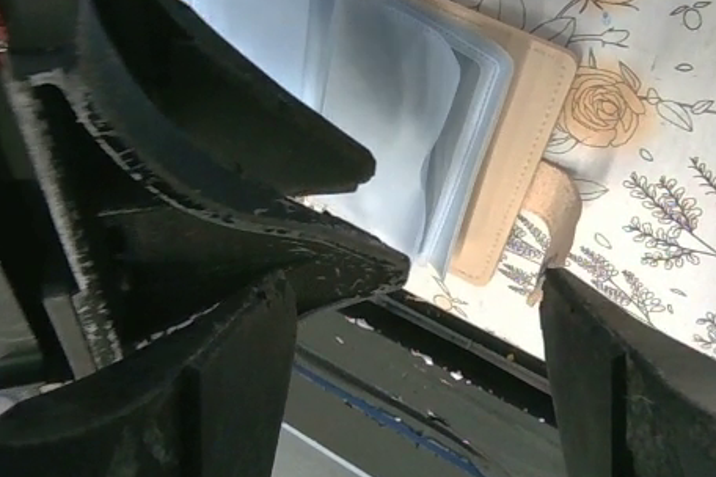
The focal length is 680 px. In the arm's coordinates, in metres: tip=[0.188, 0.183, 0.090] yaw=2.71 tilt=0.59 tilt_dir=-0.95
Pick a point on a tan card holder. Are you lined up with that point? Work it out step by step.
Tan card holder: pixel (523, 182)
Spot straight below the gripper: (556, 123)
Error right in the image ≈ -0.010 m
Error up in the image ≈ -0.024 m
Image right, in the arm's axes = (cos(yaw), sin(yaw)) = (cos(2.71), sin(2.71)) = (-0.908, 0.418)
Image up, in the arm's axes = (-sin(yaw), cos(yaw)) = (-0.418, -0.908)
Move = error right * image right + error up * image up = -0.010 * (-0.908, 0.418) + (-0.024) * (-0.418, -0.908) = (0.019, 0.018) m
New position = tip + move = (0.188, 0.183) + (0.019, 0.018) = (0.207, 0.201) m
Distance to move = sqrt(0.019^2 + 0.018^2) = 0.026 m
Lined up (within 0.02 m)? 0.026 >= 0.02, so no
